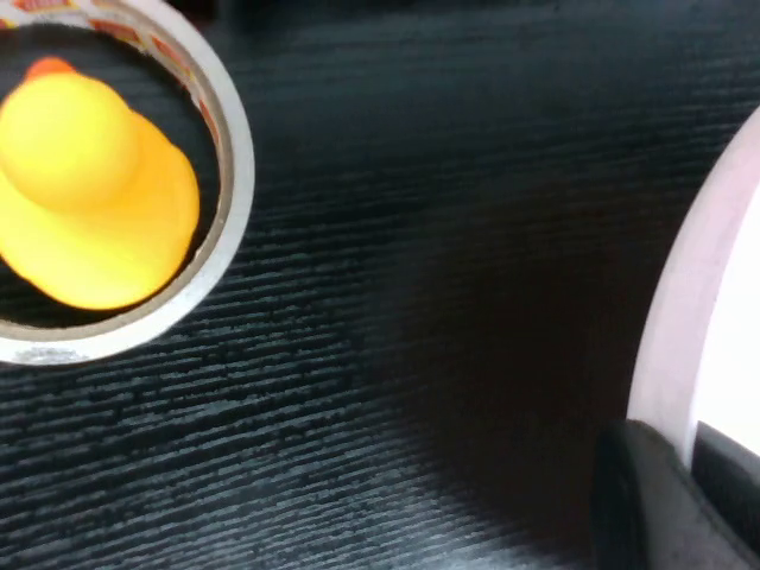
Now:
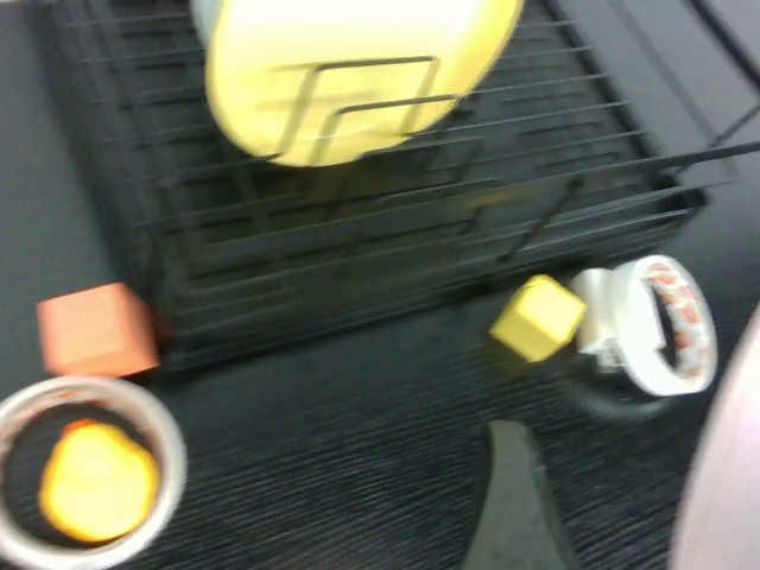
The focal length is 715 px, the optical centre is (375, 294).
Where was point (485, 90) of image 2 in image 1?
out of view
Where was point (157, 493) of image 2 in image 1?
[197, 238]
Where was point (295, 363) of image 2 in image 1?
[471, 29]
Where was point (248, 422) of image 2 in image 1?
[375, 128]
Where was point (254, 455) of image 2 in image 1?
[380, 192]
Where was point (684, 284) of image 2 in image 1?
out of view
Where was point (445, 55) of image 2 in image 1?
out of view
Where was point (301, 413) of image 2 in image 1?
[470, 128]
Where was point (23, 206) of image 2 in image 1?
out of view
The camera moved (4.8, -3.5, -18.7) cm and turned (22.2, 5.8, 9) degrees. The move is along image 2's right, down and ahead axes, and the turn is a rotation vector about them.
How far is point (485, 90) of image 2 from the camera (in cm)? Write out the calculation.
Match in image 1: out of view, so can't triangulate
Estimated depth ≈ 58.5 cm
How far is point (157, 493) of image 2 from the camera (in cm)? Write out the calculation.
Match in image 1: (197, 238)
Lens distortion: small
Corrected for the turn = (197, 238) rotated by (-22.2, -5.8, -9) degrees = (121, 563)
Disparity in y = 563 - 493 = 70 px
Pixels from centre = 563 - 294 = 269 px
Depth = (focal length · move down - pixels from centre · move ahead) / disparity = (715 · (-3.5) - 269 · (-18.7)) / 70 = (-2502.5 - (-5030.3)) / 70 = 2527.8 / 70 = 36.1 cm
